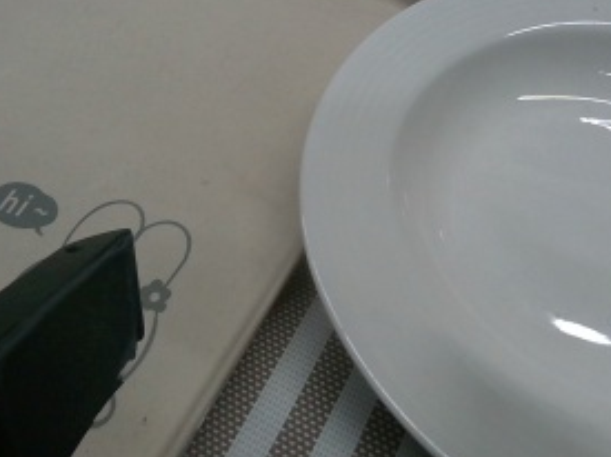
camera-to-point at (194,320) distance: 6.6 inches.
range the plate at (583,138) to the point at (194,320): 6.4 inches.
depth of the point at (332,29): 9.1 inches.
distance camera to the tray at (85,83): 9.0 inches.
closer to viewer the point at (254,14) vs the point at (174,267): The point at (174,267).
